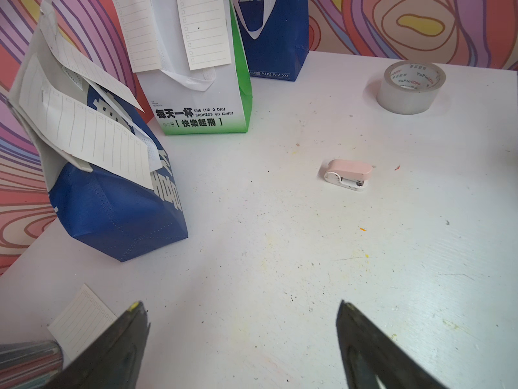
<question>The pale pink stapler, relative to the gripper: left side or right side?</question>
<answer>Right.</answer>
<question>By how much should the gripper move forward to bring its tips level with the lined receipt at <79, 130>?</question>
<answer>5.5 in.</answer>
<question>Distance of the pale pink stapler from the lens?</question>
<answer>13.6 in.</answer>
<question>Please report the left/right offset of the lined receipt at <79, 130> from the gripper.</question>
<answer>Left: 5.8 in.</answer>
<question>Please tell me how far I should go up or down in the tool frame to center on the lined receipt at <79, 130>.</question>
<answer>Up: 1.8 in.</answer>
